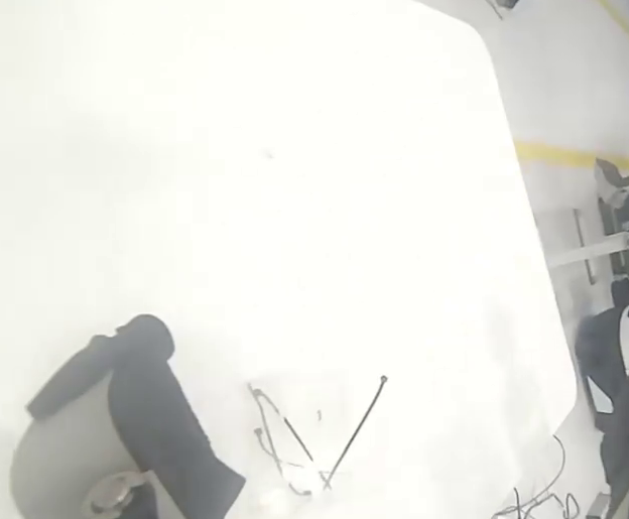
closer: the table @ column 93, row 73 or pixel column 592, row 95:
table @ column 93, row 73
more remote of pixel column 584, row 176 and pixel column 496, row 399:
pixel column 584, row 176
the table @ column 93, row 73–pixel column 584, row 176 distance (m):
3.20
